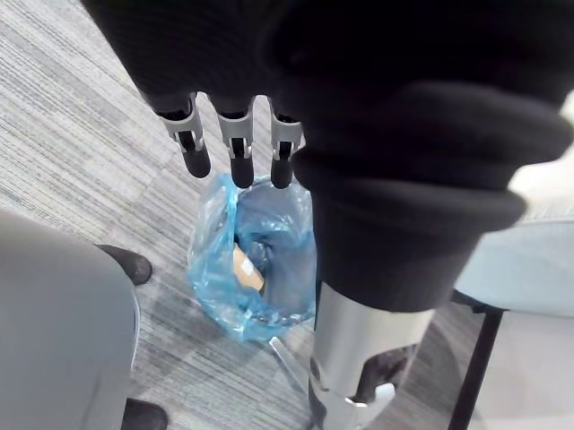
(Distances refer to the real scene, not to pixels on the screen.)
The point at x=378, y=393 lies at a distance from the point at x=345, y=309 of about 3.6 centimetres.
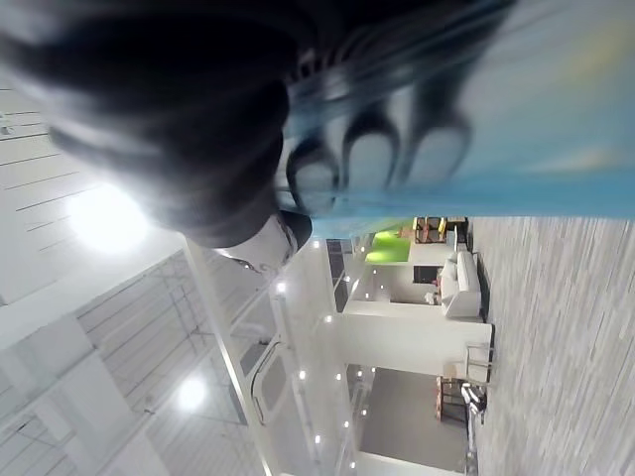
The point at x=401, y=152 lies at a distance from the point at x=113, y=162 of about 5.6 centimetres.
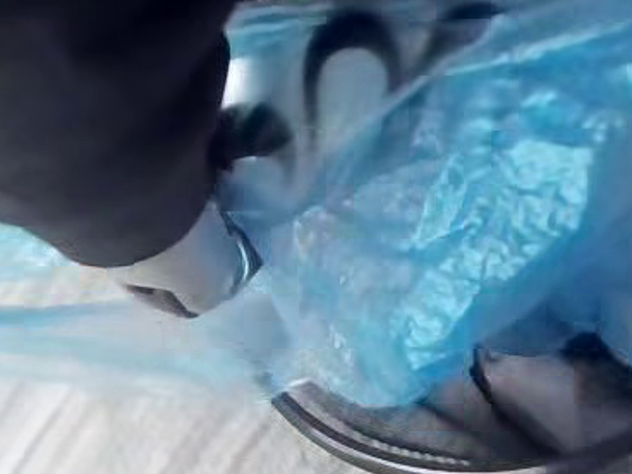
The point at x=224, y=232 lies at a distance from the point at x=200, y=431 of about 57.0 centimetres.
